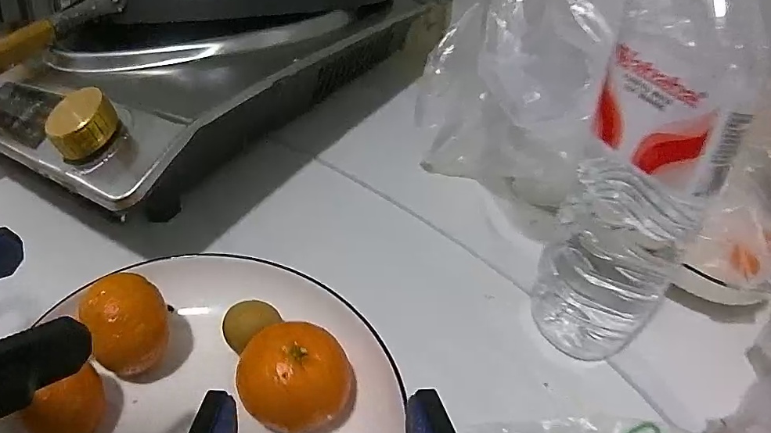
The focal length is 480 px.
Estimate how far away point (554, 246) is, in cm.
21.4
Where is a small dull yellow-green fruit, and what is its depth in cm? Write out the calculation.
Pixel: (246, 319)
Edge pixels: (225, 338), (269, 303)
Size in pixels = √((269 - 225)² + (338 - 303)²) = 56 px
Physical size ≈ 2.5 cm
Distance = focal length · physical size / size in pixels = 480 · 2.5 / 56 = 21.4 cm
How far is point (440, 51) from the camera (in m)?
0.279
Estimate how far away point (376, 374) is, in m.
0.187
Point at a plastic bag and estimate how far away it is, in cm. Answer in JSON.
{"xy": [512, 79], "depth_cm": 23.3}
